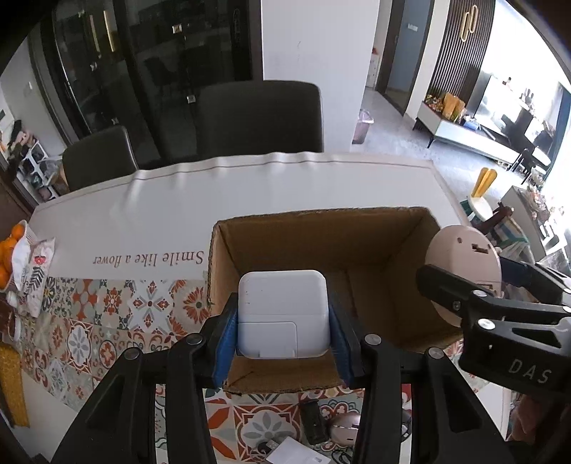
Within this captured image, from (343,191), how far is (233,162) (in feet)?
0.81

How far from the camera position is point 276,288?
10.2 cm

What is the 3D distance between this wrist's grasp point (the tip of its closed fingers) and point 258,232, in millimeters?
91

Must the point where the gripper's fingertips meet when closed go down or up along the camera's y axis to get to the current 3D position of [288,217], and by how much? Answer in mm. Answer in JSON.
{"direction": "up", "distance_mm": 58}

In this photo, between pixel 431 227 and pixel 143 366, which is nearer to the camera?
pixel 143 366

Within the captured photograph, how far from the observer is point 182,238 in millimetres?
363

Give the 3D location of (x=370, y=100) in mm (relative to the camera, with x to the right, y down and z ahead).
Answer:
(1149, -1872, 2288)

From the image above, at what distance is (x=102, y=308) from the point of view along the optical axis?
0.29 m

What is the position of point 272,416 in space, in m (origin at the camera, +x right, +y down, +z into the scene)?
(-0.015, 0.232, 0.226)

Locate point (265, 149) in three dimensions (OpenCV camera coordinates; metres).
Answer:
(-0.053, -0.277, 0.606)

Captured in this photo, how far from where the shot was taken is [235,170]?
1.476 ft

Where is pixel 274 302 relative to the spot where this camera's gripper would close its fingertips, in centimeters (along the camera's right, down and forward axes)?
(-0.4, -0.7, -3.2)

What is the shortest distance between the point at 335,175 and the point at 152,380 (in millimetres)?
460

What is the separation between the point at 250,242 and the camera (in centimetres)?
21.9

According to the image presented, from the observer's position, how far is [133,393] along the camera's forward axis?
45 millimetres

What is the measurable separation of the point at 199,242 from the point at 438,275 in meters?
0.35

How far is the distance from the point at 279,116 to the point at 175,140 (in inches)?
44.91

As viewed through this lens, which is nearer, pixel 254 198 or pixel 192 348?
pixel 192 348

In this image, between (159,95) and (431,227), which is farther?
(159,95)

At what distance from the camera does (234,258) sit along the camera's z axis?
0.24 meters

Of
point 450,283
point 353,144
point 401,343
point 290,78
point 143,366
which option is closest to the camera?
point 143,366

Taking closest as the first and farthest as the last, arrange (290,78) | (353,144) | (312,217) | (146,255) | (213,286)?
(213,286), (312,217), (146,255), (290,78), (353,144)

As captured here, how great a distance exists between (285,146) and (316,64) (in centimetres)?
74.7

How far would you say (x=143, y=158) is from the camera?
4.575 feet

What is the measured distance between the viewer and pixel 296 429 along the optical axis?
21.6cm

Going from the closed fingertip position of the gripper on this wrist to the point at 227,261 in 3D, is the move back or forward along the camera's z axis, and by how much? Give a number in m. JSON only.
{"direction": "forward", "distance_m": 0.085}

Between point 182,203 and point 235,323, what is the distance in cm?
37.6
